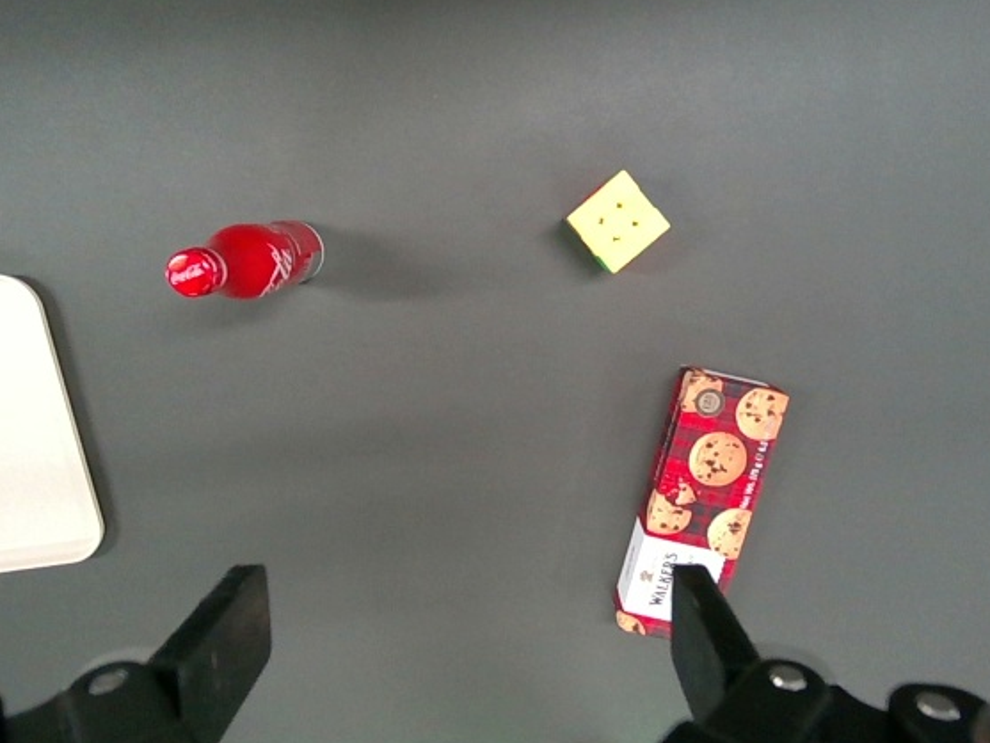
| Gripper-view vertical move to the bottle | up |
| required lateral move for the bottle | left |
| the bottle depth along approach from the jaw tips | 11.5 inches |
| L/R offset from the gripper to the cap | 6.8 inches left |
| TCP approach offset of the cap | 9.9 inches |
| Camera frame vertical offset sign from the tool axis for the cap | up |
